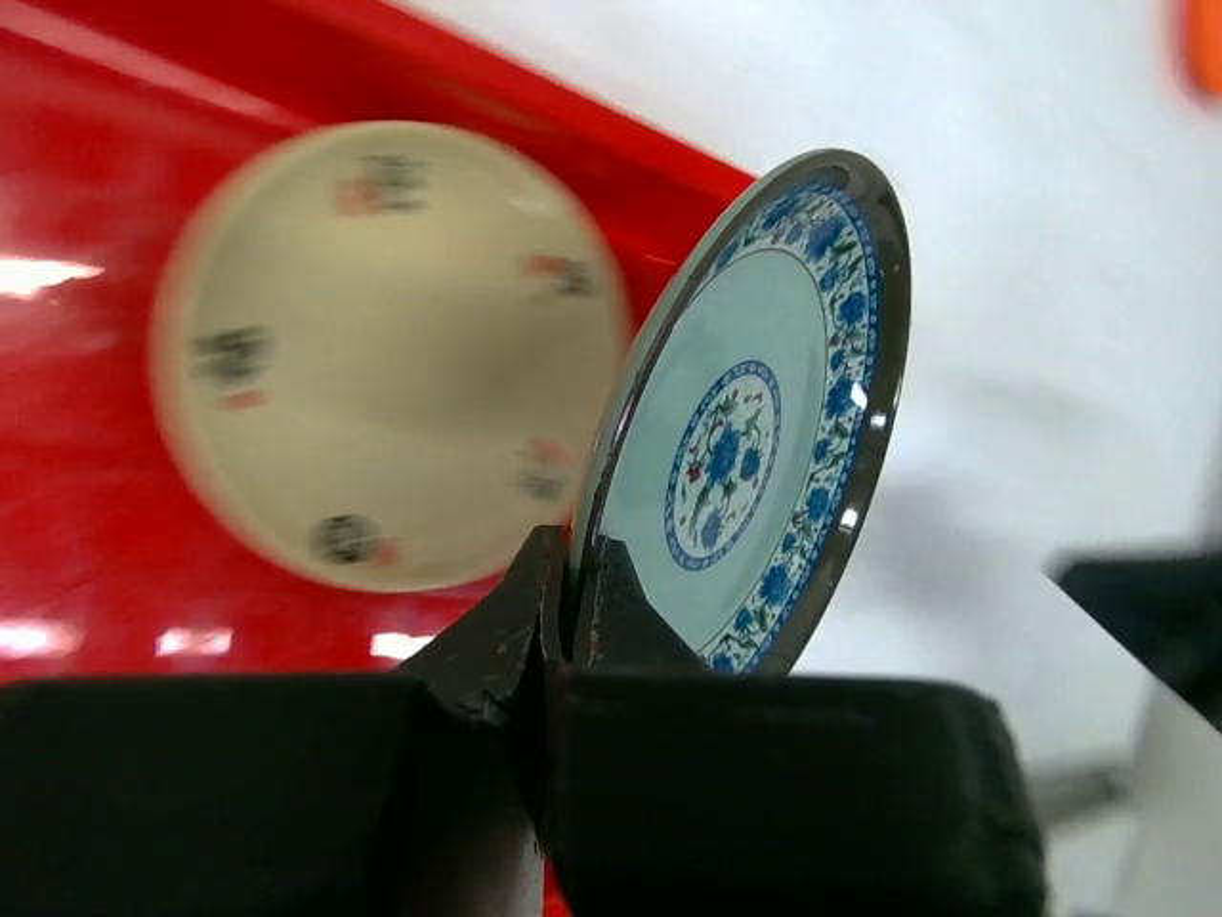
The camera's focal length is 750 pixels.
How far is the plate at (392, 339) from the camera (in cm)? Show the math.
True span: about 14.8 cm
Opposite edges: (306, 576), (456, 131)
Span in pixels = sqrt((456 - 306)^2 + (576 - 131)^2) = 470 px
Distance = focal length * true span / span in pixels = 750 * 14.8 / 470 = 23.6 cm
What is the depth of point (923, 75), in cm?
40.5
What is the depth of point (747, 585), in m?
0.20
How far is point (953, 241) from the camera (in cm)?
44.4
